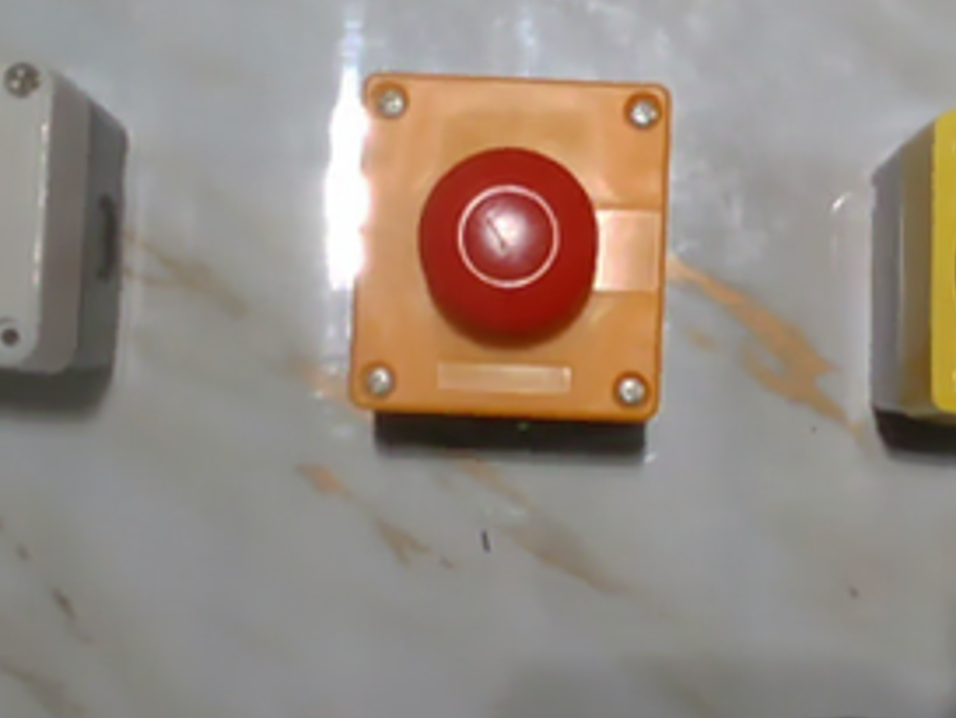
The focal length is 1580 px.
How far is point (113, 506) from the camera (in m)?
0.426
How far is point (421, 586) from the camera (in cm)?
42.6
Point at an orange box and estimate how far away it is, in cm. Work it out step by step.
Position in the image: (516, 278)
Edges: (503, 414), (518, 81)
Size in pixels = √((518 - 503)² + (414 - 81)²) = 333 px
Real size ≈ 7.7 cm
Depth = focal length × real size / size in pixels = 1580 × 7.7 / 333 = 36.5 cm
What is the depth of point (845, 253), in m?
0.429
